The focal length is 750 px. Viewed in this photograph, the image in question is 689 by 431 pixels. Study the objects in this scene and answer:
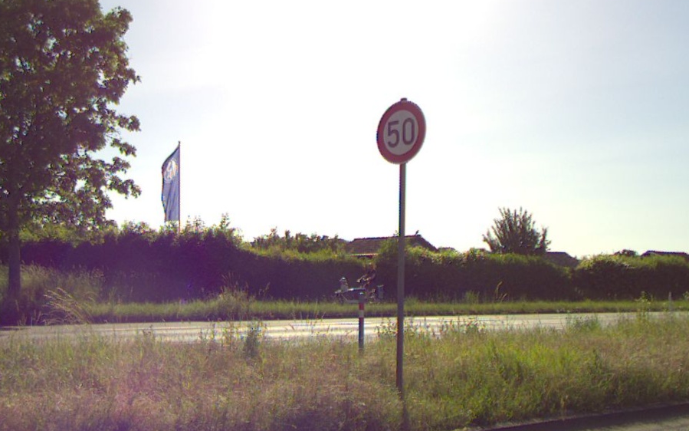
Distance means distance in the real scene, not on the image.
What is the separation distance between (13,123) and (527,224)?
34331 mm

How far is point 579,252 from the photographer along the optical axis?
50.2 meters

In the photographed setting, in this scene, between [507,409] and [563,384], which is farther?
[563,384]

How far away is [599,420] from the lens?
7848mm

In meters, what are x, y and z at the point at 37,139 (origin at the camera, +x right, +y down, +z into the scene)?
(-10.67, -2.60, 25.14)

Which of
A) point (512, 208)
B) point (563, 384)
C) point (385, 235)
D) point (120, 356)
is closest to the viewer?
point (120, 356)

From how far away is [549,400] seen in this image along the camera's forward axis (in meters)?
8.05

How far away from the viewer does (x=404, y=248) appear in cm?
3931

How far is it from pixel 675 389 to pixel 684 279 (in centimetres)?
5047

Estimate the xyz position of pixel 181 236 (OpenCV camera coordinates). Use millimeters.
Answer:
(-7065, 870, 32165)

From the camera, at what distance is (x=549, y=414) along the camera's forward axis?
25.5ft

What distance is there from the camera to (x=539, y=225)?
51.0 meters

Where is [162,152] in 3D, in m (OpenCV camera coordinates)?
(-9.96, -3.36, 40.76)

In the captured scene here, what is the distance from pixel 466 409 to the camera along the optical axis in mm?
7341

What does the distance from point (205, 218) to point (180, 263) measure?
92.6 inches

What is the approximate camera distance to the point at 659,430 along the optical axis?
7.53 m

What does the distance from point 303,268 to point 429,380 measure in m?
27.1

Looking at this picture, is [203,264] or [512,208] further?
[512,208]

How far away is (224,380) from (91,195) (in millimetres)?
22470

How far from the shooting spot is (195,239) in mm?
32025

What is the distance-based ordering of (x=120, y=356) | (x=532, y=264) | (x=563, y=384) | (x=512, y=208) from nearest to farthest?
1. (x=120, y=356)
2. (x=563, y=384)
3. (x=532, y=264)
4. (x=512, y=208)

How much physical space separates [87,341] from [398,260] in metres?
31.5

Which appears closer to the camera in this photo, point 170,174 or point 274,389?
point 274,389
